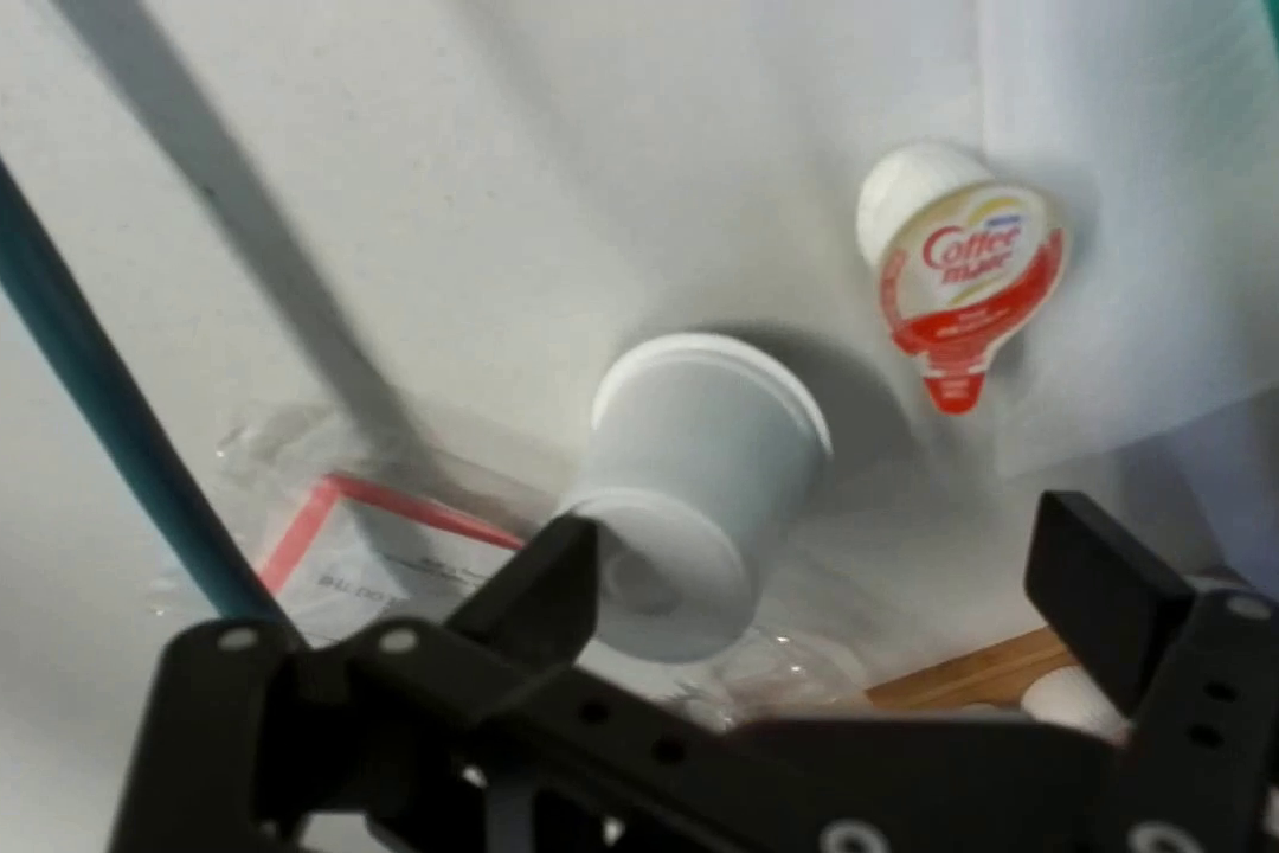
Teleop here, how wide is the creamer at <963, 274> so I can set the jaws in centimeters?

3.7 cm

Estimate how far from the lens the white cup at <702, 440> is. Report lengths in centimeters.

15.6 cm

